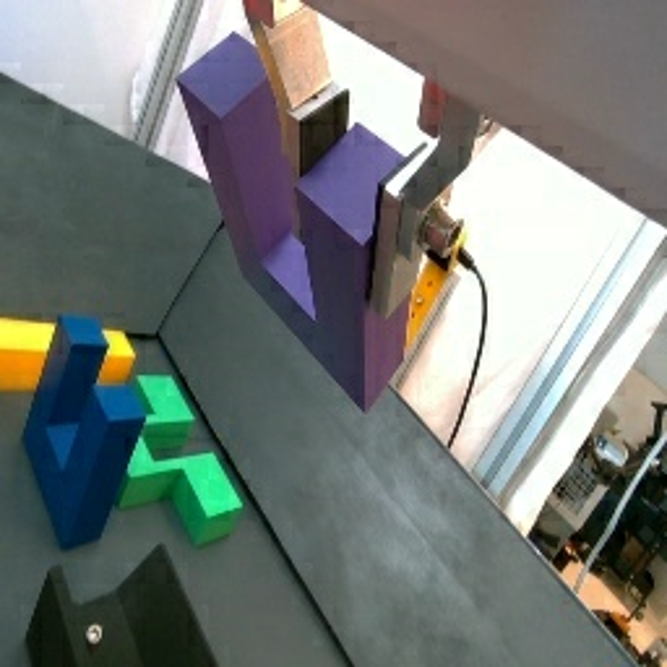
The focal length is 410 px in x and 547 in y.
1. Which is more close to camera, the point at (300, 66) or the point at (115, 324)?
The point at (300, 66).
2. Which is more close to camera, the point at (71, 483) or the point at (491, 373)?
The point at (71, 483).
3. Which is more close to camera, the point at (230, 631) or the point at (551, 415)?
The point at (230, 631).
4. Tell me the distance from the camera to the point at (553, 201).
0.60 m.
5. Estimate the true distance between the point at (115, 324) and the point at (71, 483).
0.26 m.
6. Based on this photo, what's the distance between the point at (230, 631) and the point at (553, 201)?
0.59 m.
